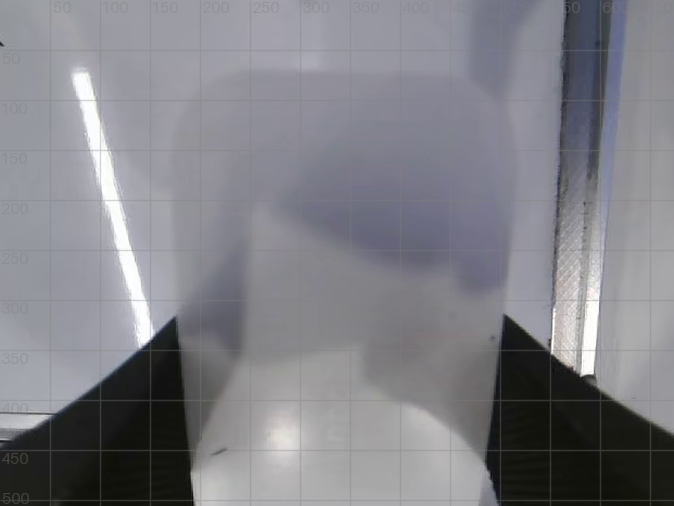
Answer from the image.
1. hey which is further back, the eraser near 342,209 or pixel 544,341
Pixel 544,341.
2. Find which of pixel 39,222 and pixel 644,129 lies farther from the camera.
Pixel 39,222.
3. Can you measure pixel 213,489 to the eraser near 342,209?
Around 6.8 centimeters.
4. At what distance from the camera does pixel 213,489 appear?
Around 11.9 centimeters.
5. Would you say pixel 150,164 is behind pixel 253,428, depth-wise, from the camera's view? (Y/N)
Y.
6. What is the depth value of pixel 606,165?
Around 19.8 centimeters.
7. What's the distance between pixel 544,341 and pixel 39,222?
Around 22.8 centimeters.
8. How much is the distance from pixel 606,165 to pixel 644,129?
Around 1.9 centimeters.
